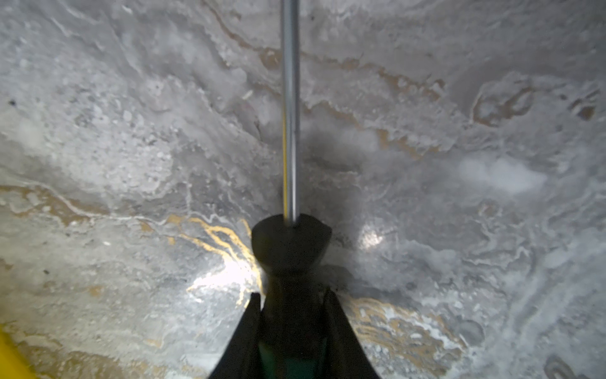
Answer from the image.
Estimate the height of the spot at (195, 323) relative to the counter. Relative to the counter, the height of the spot at (195, 323) is 0 mm.
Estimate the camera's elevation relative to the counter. The camera is 88 mm above the counter.
